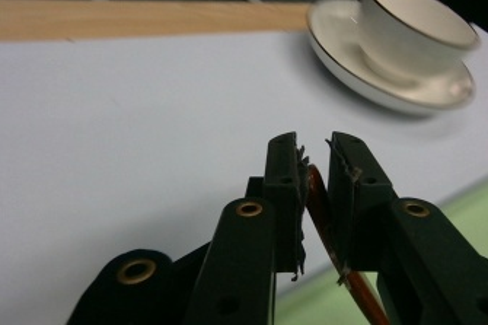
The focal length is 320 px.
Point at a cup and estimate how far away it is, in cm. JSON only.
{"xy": [418, 38], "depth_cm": 25.6}
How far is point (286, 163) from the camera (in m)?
0.09
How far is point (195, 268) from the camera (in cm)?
6.7
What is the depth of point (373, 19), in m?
0.27
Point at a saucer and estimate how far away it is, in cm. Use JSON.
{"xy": [442, 94], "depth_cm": 31.2}
